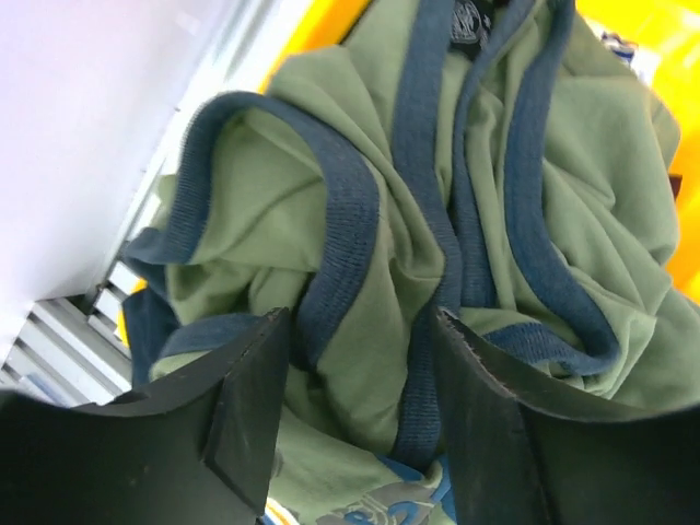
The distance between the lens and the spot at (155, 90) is 33.2cm.
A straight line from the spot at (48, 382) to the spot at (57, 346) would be 3.7cm long.
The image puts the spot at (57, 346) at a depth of 37.3cm.
